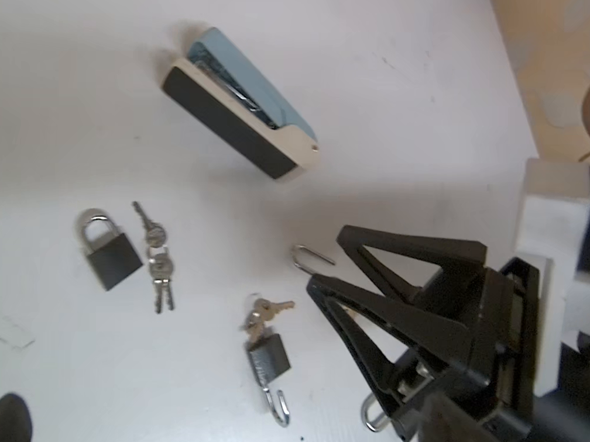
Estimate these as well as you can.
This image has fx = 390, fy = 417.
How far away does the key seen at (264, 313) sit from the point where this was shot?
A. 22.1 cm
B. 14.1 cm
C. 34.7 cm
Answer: C.
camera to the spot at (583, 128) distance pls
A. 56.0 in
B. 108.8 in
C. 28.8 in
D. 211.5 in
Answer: C.
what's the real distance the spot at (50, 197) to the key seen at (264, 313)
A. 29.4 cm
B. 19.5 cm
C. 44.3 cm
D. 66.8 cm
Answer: B.
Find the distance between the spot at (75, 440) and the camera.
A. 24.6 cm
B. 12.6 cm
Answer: A.
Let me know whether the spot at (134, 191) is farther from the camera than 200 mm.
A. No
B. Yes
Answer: B.
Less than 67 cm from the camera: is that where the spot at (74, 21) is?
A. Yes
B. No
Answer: A.
